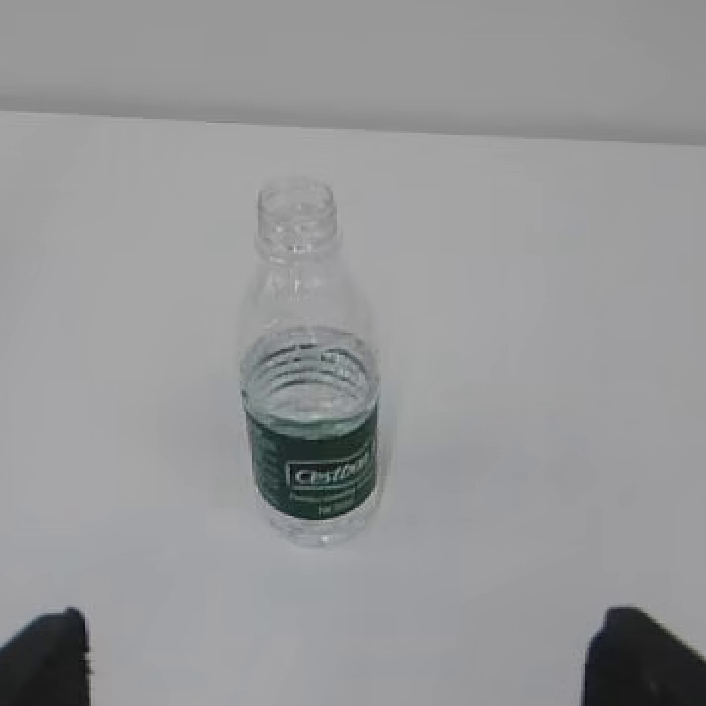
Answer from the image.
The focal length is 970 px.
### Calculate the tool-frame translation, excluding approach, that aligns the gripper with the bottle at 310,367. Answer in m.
0.002 to the left / 0.061 down

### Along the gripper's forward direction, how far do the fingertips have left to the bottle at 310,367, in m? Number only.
0.267

